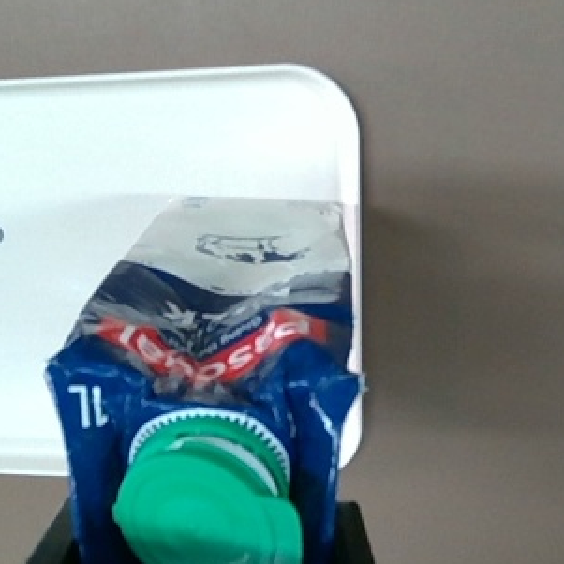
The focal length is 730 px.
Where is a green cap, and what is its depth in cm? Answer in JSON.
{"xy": [207, 514], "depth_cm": 11.5}
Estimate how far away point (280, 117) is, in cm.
34.7
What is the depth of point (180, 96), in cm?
35.0
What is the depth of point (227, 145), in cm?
35.4
